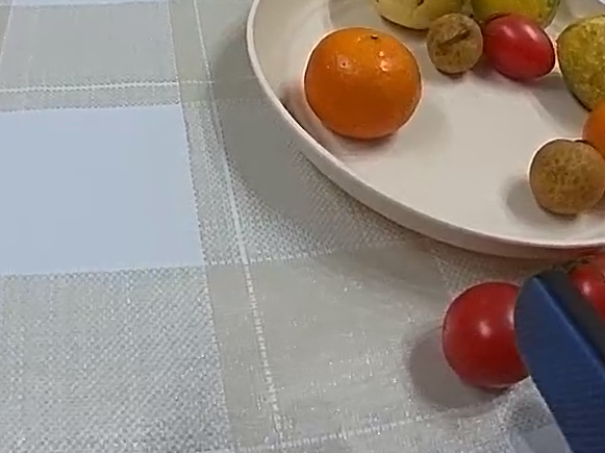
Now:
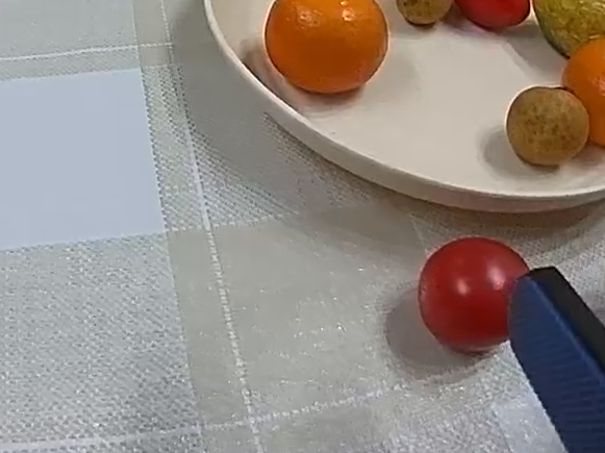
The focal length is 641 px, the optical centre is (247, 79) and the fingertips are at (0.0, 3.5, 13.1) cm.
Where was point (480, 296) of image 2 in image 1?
[500, 338]
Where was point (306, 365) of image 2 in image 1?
[334, 394]
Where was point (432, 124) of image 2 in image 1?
[460, 171]
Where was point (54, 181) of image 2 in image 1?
[97, 211]
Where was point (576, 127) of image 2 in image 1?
[595, 178]
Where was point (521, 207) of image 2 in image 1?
[541, 254]
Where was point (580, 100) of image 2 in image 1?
[600, 153]
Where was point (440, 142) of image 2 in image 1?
[467, 188]
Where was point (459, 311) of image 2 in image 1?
[481, 352]
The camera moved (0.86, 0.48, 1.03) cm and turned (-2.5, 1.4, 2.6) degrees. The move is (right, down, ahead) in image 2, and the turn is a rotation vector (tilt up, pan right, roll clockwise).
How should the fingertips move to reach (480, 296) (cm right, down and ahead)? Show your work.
In image 1: (500, 338)
Lens distortion: too large to triangulate
Depth by eye ≈ 14.5 cm
Right of the camera ≈ 5.8 cm
Down from the camera ≈ 5.4 cm
From the fingertips = (right, down, depth) - fingertips = (5.8, 5.4, 14.5) - (0.0, 3.5, 13.1) = (5.8, 1.9, 1.4) cm
Between the fingers? no
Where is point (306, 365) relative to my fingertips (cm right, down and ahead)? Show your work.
In image 1: (334, 394)
Lens distortion: too large to triangulate
Depth by eye ≈ 15.7 cm
Right of the camera ≈ 1.6 cm
Down from the camera ≈ 7.6 cm
From the fingertips = (right, down, depth) - fingertips = (1.6, 7.6, 15.7) - (0.0, 3.5, 13.1) = (1.6, 4.1, 2.6) cm
Between the fingers? no
